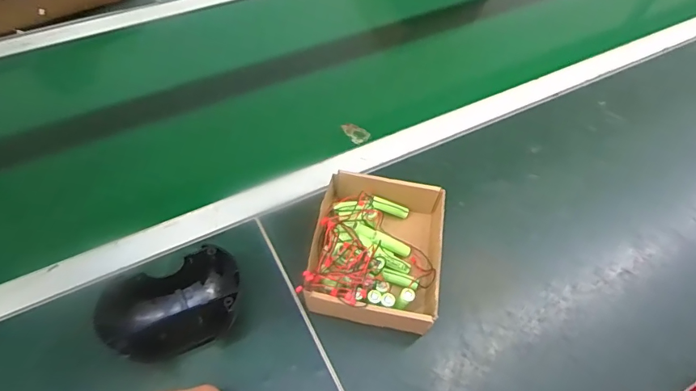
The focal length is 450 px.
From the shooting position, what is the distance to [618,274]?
543mm

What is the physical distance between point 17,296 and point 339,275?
358mm

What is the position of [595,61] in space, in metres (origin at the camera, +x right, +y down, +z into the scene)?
(0.429, -0.233, 0.782)

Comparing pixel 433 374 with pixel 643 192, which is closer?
pixel 433 374

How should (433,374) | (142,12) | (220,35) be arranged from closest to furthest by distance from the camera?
(433,374) < (142,12) < (220,35)

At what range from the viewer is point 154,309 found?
46.2 centimetres

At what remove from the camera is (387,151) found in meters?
0.64

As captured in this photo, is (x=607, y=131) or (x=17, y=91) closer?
(x=607, y=131)

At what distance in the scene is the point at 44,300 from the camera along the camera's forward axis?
1.638ft

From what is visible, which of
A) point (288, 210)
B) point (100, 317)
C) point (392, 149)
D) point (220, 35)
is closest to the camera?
point (100, 317)

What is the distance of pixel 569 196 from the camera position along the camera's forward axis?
61.3 cm

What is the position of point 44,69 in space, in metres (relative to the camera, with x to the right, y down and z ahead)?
(-0.559, -0.232, 0.828)

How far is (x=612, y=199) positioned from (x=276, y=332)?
19.02 inches

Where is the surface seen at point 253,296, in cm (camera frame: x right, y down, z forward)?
(-10.6, 11.3, 50.4)

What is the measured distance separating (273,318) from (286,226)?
13.1 centimetres

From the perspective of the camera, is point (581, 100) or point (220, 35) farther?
point (220, 35)

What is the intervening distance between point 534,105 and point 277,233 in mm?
439

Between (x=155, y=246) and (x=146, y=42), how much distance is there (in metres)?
0.55

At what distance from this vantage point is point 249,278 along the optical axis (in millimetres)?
514

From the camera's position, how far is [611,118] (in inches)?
27.74

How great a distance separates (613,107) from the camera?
0.72 metres

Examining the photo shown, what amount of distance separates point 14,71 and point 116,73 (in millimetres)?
187

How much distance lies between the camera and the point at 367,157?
62.3cm
